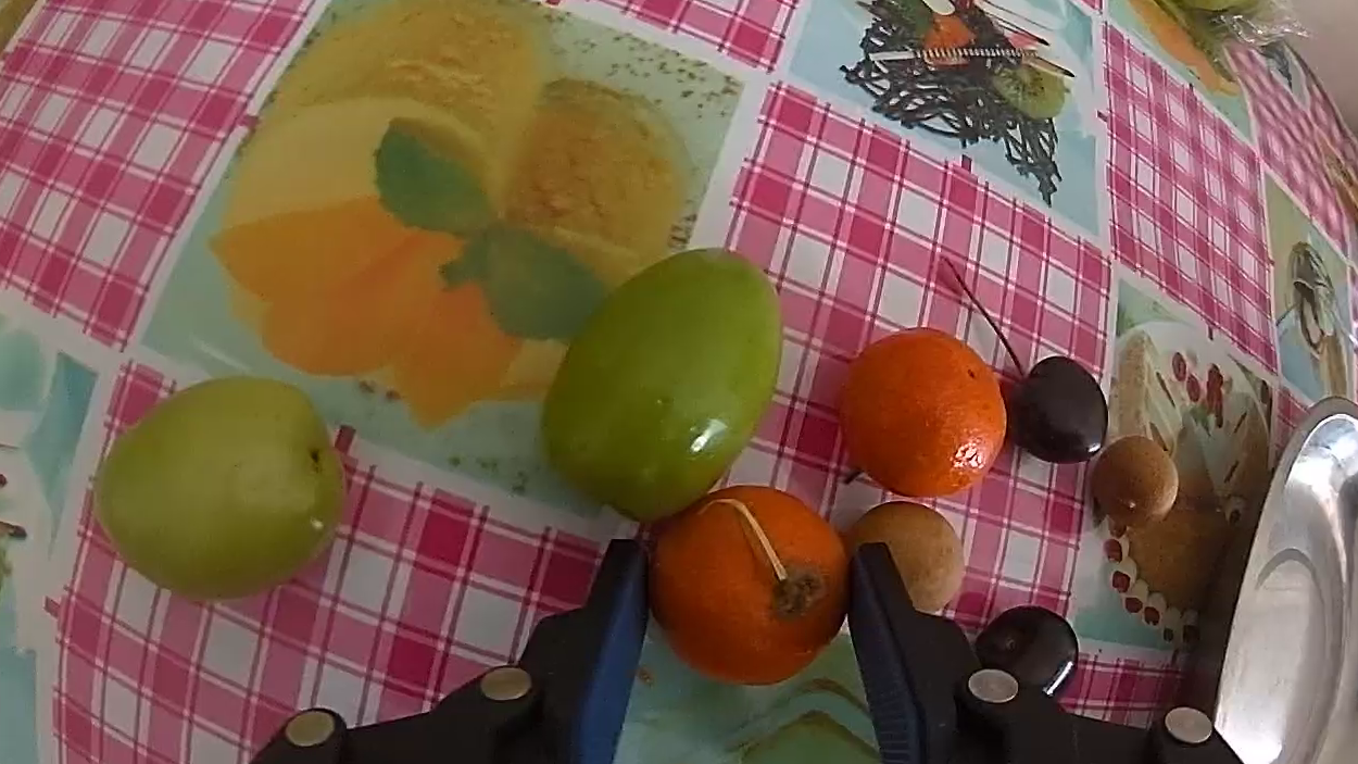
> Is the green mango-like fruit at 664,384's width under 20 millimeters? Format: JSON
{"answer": false}
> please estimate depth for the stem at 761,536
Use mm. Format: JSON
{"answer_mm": 113}
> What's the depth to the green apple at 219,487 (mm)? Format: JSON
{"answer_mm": 79}
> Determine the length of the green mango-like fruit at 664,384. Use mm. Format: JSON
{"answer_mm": 52}
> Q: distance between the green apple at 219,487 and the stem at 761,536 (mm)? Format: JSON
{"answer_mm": 91}
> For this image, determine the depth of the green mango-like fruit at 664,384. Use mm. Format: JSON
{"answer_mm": 108}
